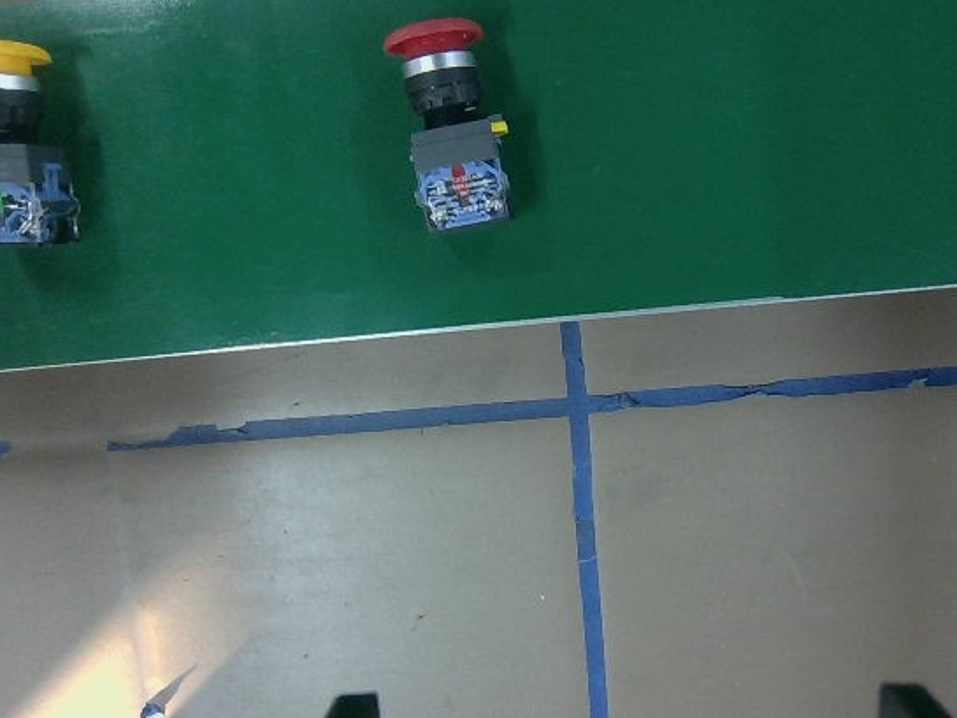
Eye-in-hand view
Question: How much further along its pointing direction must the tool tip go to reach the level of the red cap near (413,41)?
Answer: about 172 mm

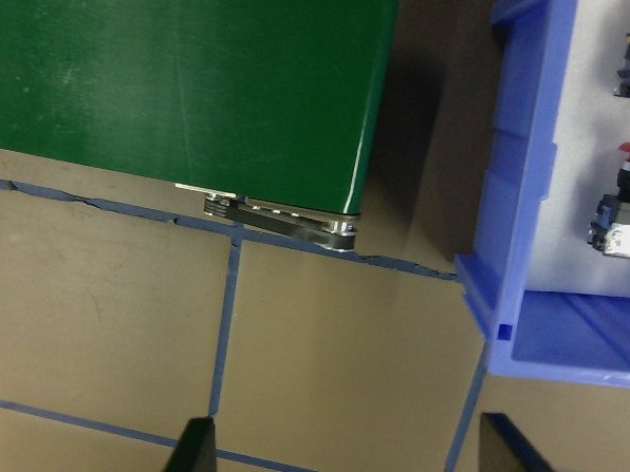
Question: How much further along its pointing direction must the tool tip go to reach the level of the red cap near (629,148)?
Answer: about 191 mm

